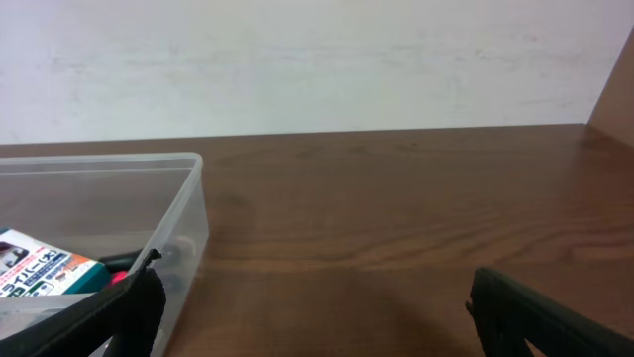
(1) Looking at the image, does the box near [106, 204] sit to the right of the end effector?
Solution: No
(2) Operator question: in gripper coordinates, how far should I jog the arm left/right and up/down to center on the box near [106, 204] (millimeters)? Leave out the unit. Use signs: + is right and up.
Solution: [-235, -106]
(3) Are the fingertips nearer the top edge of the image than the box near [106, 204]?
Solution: No
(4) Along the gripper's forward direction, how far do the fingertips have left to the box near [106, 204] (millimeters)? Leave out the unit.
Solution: 240
